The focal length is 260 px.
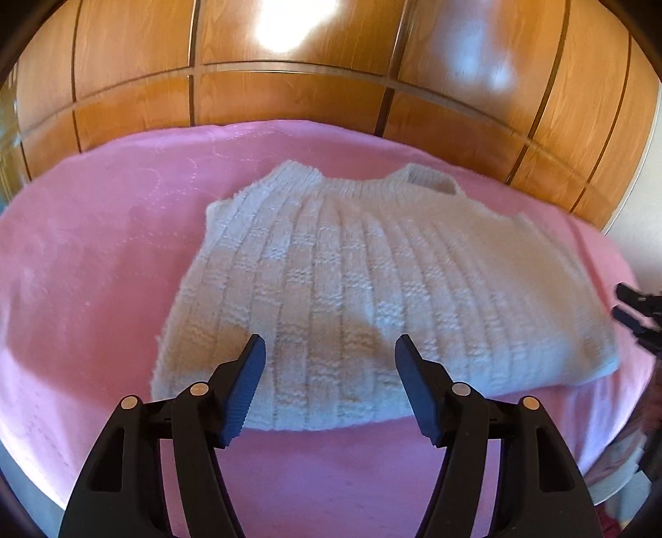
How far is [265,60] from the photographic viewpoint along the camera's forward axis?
13.40 inches

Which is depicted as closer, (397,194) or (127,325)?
(127,325)

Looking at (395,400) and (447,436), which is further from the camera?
(395,400)

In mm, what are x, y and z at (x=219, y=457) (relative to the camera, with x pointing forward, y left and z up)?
(103, 60, -97)

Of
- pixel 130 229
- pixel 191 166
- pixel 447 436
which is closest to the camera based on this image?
pixel 447 436

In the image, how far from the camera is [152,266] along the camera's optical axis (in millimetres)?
179

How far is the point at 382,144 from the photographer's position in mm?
451

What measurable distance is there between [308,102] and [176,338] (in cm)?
47.9

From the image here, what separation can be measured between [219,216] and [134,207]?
13.9 cm

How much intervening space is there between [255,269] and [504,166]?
661 millimetres

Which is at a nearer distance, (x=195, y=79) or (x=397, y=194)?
(x=397, y=194)

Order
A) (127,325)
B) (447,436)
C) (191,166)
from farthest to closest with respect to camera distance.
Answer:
(191,166)
(127,325)
(447,436)

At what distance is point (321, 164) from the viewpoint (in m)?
0.33

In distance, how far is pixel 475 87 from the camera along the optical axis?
366mm

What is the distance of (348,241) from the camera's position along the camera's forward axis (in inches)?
7.14

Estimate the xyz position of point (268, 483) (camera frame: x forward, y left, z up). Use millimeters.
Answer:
(99, 33, -108)

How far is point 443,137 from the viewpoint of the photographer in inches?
18.35

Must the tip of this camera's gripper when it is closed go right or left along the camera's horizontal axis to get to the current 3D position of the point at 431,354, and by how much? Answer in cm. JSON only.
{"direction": "right", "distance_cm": 5.4}

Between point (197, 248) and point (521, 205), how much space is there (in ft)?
1.92

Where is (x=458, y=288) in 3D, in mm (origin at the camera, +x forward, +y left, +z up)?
(157, -85, -8)

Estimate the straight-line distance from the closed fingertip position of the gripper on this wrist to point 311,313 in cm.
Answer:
2.0

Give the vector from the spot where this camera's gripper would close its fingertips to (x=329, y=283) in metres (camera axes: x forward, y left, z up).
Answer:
(0.024, 0.001, 0.030)

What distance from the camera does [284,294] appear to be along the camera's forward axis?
14.6cm

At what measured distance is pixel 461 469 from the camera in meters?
0.04

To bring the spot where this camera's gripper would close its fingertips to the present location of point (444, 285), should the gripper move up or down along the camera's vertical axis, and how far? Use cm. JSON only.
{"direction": "up", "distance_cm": 2.9}

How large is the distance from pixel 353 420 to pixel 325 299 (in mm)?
70
